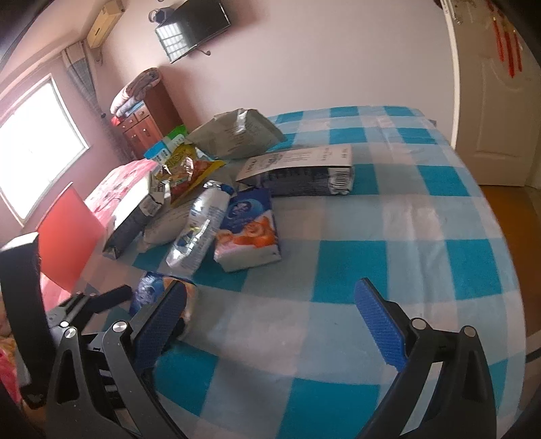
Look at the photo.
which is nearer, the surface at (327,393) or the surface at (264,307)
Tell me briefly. The surface at (327,393).
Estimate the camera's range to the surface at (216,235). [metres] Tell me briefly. Approximately 0.181 m.
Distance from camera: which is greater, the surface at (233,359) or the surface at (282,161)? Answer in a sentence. I'd go with the surface at (282,161).
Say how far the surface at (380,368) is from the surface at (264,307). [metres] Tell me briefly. 0.097 m
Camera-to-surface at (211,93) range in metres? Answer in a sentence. I'd estimate 1.507 m.
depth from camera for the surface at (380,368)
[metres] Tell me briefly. Somewhere near 0.094 m.
